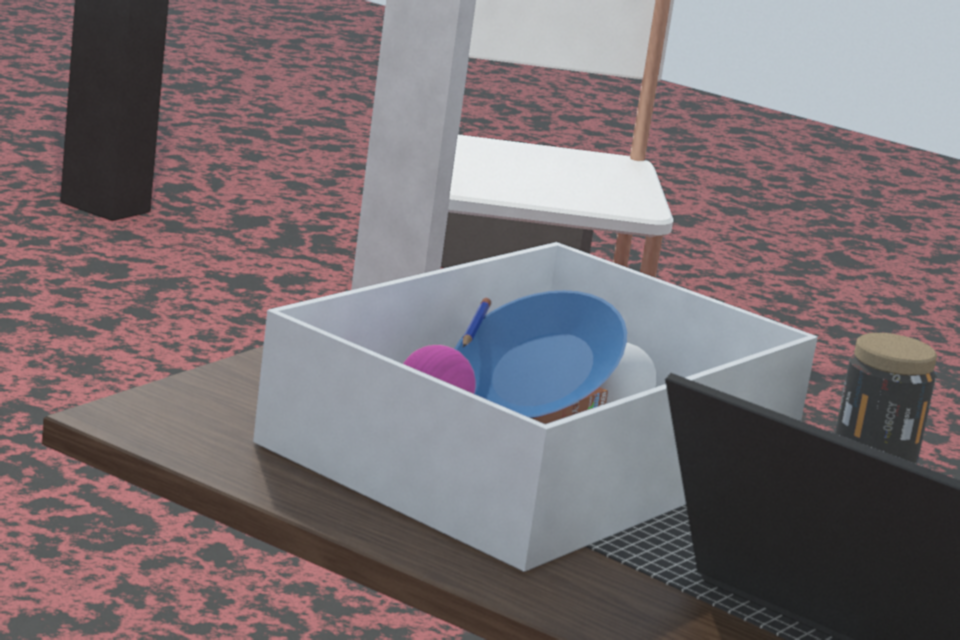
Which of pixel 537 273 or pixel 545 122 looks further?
pixel 545 122

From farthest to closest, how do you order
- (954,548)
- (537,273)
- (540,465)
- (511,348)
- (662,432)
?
(537,273) > (511,348) > (662,432) > (540,465) > (954,548)

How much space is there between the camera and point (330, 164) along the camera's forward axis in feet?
17.608

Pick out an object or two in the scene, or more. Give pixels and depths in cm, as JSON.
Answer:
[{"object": "jar", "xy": [888, 394], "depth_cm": 188.9}]

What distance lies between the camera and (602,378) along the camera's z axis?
72.84 inches

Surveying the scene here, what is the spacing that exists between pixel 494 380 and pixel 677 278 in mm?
2962

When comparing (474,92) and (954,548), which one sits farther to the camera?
(474,92)

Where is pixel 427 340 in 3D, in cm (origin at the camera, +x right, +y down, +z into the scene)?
(-4.8, 1.9, 198.1)

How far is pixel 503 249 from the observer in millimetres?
4580

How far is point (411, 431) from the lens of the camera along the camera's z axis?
1722 mm

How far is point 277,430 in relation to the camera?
5.973 ft

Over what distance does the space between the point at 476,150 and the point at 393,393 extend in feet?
7.015

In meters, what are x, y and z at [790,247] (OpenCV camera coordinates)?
(0.752, -0.176, 5.211)

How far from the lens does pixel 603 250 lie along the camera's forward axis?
4.975 meters

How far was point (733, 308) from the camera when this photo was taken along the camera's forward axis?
6.498 ft

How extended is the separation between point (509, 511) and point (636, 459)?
0.137 metres

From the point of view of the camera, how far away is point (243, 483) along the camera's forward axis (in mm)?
1762

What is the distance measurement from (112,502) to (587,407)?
1546 millimetres
